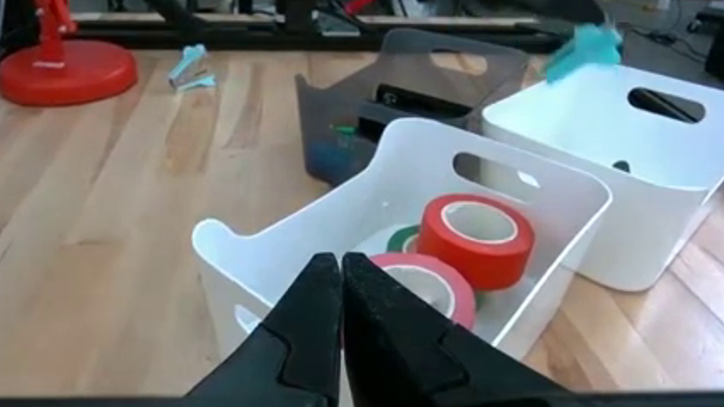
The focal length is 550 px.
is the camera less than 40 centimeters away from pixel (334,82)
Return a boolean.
false
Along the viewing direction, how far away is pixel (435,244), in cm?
Its depth is about 30 centimeters.
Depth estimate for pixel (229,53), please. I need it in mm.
It's about 703 millimeters away.
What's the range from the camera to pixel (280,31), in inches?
Around 29 inches.
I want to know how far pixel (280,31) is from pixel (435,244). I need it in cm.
Looks like 52 centimeters.
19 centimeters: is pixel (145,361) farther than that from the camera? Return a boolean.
true
